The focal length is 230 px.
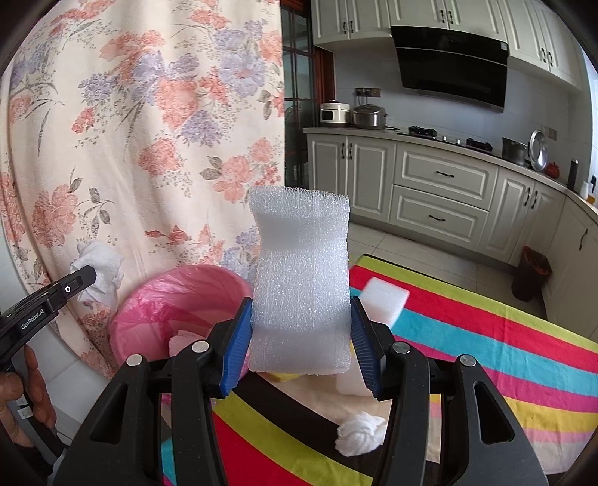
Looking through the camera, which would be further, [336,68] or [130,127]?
[336,68]

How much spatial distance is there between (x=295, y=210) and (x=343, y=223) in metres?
0.03

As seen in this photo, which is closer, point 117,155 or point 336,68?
point 117,155

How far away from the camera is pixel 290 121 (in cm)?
187.6

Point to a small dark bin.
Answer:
(531,273)

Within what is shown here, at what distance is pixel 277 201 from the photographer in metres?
0.11

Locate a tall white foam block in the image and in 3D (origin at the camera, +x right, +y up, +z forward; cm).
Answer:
[301,284], at (0.1, -1.9, 11.4)

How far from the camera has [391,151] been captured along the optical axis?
1429 millimetres

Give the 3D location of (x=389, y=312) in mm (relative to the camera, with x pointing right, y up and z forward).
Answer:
(135, -98, 320)

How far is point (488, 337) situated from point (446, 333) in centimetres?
9.2

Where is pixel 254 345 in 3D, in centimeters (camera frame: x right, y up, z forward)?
(-2.2, -4.7, 10.3)

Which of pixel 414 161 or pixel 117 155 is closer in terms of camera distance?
pixel 117 155

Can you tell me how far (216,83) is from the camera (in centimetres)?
36.8

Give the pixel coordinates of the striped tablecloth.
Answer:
(486, 359)

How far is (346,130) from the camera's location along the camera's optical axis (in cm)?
156.1

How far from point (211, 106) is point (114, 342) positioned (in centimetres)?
46.0

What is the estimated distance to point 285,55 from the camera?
149.9 centimetres

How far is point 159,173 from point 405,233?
5.578ft

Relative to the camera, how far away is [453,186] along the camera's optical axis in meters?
1.25

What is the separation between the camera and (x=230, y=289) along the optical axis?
0.40 meters
